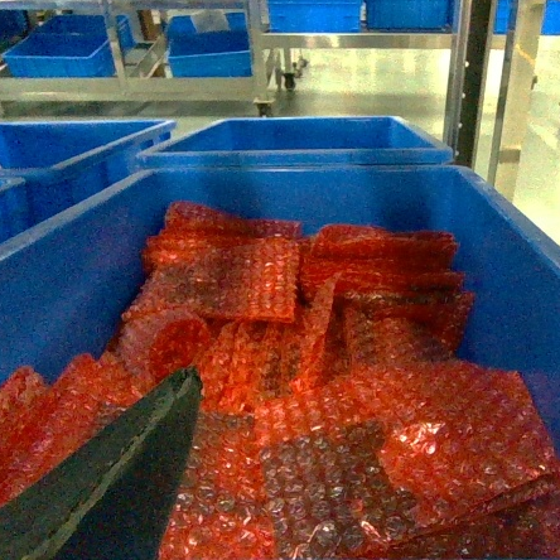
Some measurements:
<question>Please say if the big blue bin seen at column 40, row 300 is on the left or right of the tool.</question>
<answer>Left.</answer>
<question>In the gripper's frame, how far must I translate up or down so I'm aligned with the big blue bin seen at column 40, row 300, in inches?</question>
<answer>Down 4.4 in.</answer>
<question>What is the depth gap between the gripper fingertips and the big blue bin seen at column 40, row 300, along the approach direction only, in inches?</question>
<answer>7.5 in.</answer>
